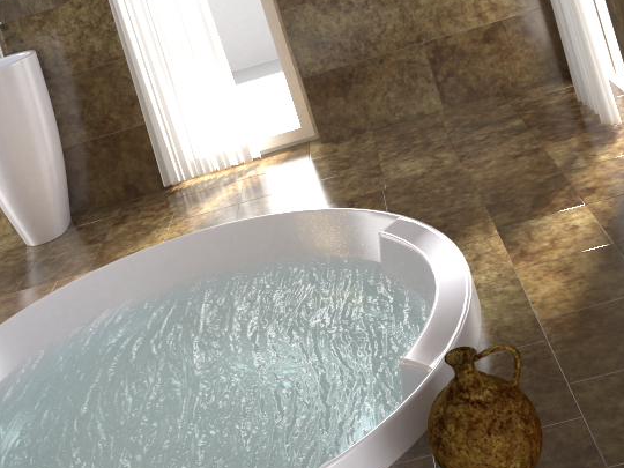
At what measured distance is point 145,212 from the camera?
16.5 ft

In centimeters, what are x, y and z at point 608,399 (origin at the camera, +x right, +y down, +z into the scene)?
(70, 37, 267)

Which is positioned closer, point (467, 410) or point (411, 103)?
point (467, 410)

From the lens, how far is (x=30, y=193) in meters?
4.89

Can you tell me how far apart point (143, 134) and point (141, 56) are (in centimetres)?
42

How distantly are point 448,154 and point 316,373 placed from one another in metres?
1.77

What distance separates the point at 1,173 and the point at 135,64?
83 centimetres

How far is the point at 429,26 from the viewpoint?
16.3ft

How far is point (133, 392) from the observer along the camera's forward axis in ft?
10.5

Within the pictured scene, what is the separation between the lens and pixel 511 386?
2.24 metres

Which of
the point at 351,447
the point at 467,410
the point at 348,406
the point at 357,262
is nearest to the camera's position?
the point at 467,410

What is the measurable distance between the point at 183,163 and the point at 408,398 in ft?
9.44

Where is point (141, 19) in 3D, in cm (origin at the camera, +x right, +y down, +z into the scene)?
(-85, -104, 495)

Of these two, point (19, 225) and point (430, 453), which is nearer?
point (430, 453)

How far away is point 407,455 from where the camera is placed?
2.48 metres

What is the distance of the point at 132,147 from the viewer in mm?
5204

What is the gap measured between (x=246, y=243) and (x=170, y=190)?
58.2 inches

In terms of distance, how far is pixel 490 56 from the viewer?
198 inches

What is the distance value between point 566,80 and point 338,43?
3.67 feet

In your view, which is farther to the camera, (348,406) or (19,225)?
(19,225)

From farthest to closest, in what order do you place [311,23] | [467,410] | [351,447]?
1. [311,23]
2. [351,447]
3. [467,410]

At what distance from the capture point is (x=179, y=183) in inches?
209

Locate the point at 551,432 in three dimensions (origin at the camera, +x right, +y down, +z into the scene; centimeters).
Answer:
(51, 40, 240)
